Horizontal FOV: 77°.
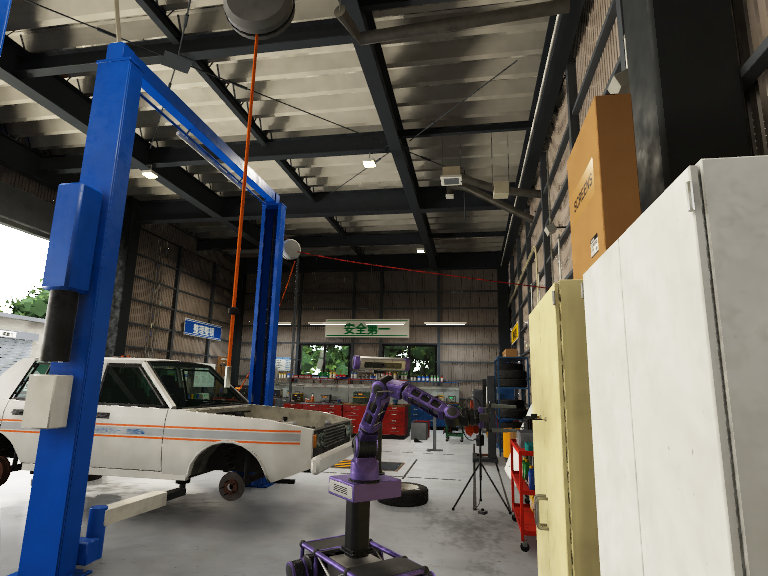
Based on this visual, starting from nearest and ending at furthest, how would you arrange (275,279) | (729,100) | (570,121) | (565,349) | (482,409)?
1. (565,349)
2. (482,409)
3. (729,100)
4. (570,121)
5. (275,279)

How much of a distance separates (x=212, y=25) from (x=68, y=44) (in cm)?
218.5

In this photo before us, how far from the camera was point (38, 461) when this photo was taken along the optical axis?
11.074 ft

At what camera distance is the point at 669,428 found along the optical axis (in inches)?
34.79

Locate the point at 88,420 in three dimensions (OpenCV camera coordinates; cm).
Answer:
(-212.9, 95.4, 347.7)

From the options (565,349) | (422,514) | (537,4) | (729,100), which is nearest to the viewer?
(565,349)

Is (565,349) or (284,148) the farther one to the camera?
(284,148)

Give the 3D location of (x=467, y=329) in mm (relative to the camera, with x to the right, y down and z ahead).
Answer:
(2820, 1402, 16302)

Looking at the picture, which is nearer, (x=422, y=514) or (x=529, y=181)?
(x=422, y=514)

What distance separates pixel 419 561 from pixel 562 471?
8.849 feet

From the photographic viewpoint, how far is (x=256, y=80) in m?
7.375

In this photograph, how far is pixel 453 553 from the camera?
13.015 ft

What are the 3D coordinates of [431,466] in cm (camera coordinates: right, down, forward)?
(81.1, 304.8, 824.2)

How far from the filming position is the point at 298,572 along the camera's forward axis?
224.5cm

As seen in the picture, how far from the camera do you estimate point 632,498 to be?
3.596 feet

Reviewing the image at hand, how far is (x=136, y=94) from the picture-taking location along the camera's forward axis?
13.195 ft

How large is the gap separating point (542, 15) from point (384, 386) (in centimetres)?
384.4

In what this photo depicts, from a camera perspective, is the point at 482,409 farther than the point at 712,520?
Yes

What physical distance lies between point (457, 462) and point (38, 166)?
10138 mm

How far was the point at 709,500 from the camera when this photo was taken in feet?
2.417

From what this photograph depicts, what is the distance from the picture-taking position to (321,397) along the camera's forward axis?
13.068 m

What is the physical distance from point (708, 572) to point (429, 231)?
532.18 inches

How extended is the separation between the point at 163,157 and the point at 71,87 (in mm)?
1983
